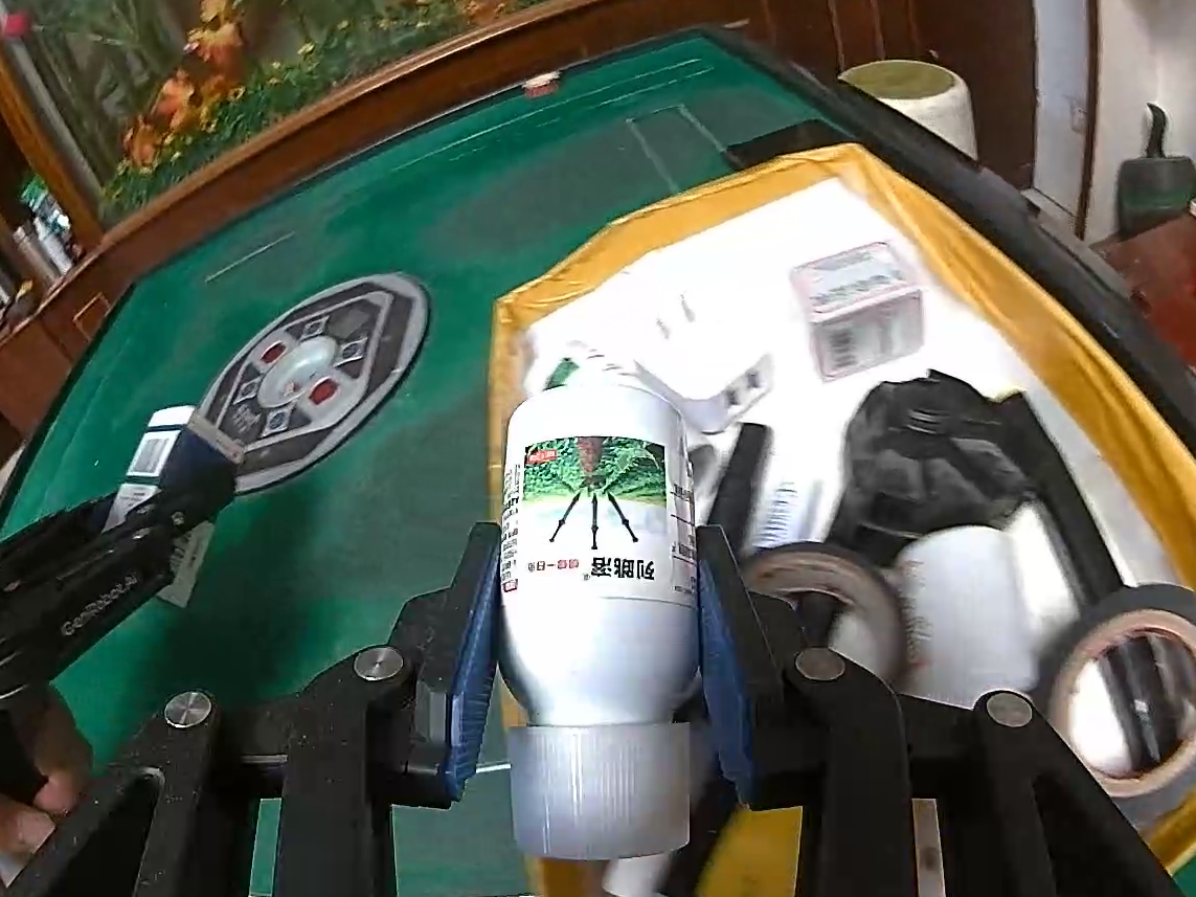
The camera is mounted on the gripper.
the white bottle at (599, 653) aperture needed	3 centimetres
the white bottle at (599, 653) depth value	9 centimetres
